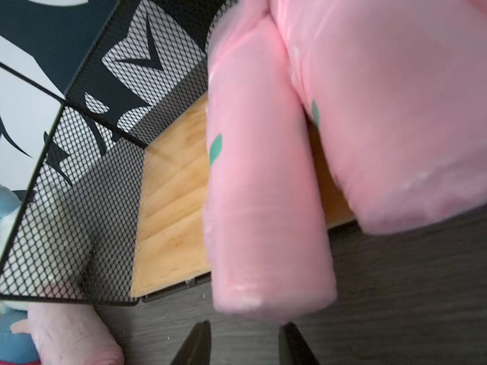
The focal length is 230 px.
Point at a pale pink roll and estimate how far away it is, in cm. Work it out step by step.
Pixel: (82, 358)
Endpoints: (40, 357), (110, 335)
Span in the image = √((110 − 40)² + (357 − 335)²) = 73 px
Actual span ≈ 5.8 cm
Depth = focal length × actual span / span in the image = 230 × 5.8 / 73 = 18.3 cm
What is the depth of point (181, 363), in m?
0.072
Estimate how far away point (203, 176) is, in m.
0.173
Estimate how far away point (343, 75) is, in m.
0.072
